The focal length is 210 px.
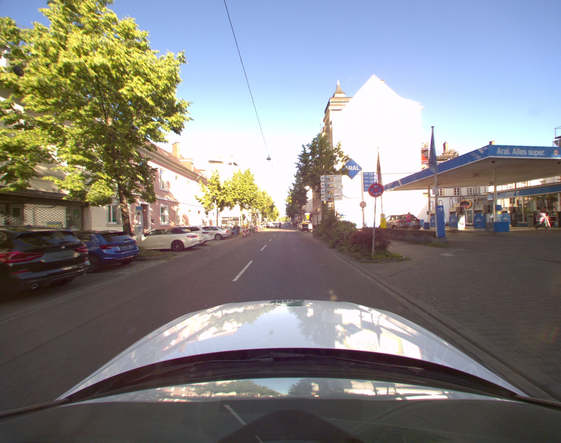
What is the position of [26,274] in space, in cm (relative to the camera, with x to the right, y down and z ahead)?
(-554, 115, 451)

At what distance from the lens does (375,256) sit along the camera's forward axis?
765cm

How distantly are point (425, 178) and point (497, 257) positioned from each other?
9640 mm

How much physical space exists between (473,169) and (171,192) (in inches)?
1032

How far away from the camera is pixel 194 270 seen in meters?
7.15

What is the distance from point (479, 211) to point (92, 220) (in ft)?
83.7

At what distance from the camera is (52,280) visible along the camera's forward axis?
4898 millimetres

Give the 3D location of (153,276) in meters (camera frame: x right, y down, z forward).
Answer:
(-4.11, 1.76, 6.58)

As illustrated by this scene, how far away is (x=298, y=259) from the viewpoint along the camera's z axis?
868 centimetres

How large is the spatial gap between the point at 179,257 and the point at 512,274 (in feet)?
39.3

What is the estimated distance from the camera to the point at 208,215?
34073mm

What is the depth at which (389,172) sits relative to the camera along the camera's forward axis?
3068 cm

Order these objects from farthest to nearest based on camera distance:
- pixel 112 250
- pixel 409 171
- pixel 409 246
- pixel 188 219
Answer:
1. pixel 409 171
2. pixel 188 219
3. pixel 409 246
4. pixel 112 250

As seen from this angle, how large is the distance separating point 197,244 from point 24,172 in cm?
737

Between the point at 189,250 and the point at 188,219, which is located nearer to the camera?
the point at 189,250

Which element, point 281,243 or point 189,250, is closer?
point 189,250

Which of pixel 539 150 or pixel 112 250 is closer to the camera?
pixel 112 250

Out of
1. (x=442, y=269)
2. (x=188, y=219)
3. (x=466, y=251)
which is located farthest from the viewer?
(x=188, y=219)

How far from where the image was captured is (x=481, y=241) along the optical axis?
9.64 metres

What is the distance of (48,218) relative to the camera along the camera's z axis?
11053 millimetres

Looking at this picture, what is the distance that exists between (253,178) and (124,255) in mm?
30270

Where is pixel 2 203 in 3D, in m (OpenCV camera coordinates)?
(-12.86, -0.76, 9.56)

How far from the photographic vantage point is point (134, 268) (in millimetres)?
7755
